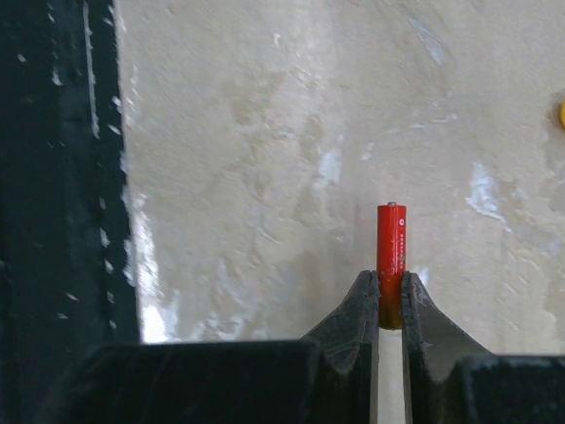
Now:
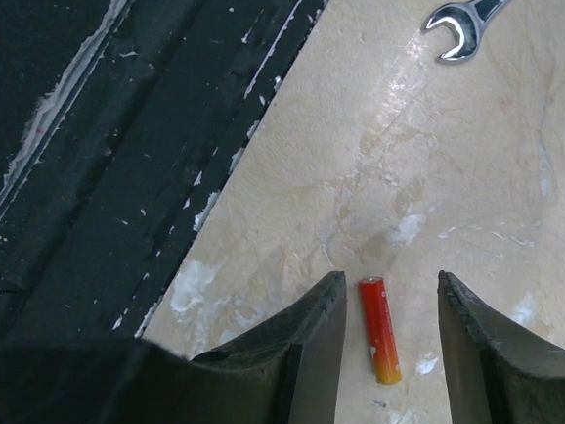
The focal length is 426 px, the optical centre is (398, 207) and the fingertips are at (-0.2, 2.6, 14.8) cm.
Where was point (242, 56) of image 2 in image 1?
[66, 99]
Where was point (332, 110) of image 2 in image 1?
[187, 99]
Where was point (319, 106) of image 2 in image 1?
[171, 103]
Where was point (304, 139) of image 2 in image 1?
[178, 143]
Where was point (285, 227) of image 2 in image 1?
[214, 234]
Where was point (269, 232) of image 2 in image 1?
[201, 247]
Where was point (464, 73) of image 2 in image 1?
out of view
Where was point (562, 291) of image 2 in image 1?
[507, 143]
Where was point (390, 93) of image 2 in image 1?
[234, 51]
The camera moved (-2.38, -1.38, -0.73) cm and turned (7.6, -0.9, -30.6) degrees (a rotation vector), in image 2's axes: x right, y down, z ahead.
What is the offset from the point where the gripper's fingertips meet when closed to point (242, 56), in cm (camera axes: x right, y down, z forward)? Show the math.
Same point in image 1: (66, 99)
Lens distortion: small
Corrected for the turn = (66, 99) rotated by (-7.6, 0.9, 30.6) degrees = (172, 14)
Parallax in x = 172 - 242 = -70 px
Pixels from centre = 172 - 398 = -226 px
Depth = (focal length * move right - pixels from centre * move ahead) / parallax = (426 * (-2.38) - (-226) * (-0.73)) / (-70) = (-1013.88 - 164.98) / (-70) = -1178.86 / (-70) = 16.8 cm
Right of the camera = (x - centre x) * depth / focal length = (242 - 398) * 16.8 / 426 = -6.2 cm
Down from the camera = (y - centre y) * depth / focal length = (56 - 207) * 16.8 / 426 = -6.0 cm
Offset = (right, down, depth) - fingertips = (-6.2, -6.0, 16.8) - (-0.2, 2.6, 14.8) = (-6.0, -8.6, 2.0) cm
Between the fingers? no
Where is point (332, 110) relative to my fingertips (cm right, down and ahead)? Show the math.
Same point in image 1: (187, 99)
Lens distortion: small
Corrected for the turn = (187, 99) rotated by (-7.6, 0.9, 30.6) degrees = (269, 70)
Parallax in x = 269 - 332 = -63 px
Pixels from centre = 269 - 398 = -129 px
Depth = (focal length * move right - pixels from centre * move ahead) / parallax = (426 * (-2.38) - (-129) * (-0.73)) / (-63) = (-1013.88 - 94.17) / (-63) = -1108.05 / (-63) = 17.6 cm
Right of the camera = (x - centre x) * depth / focal length = (332 - 398) * 17.6 / 426 = -2.7 cm
Down from the camera = (y - centre y) * depth / focal length = (110 - 207) * 17.6 / 426 = -4.0 cm
Offset = (right, down, depth) - fingertips = (-2.7, -4.0, 17.6) - (-0.2, 2.6, 14.8) = (-2.5, -6.6, 2.8) cm
Between the fingers? no
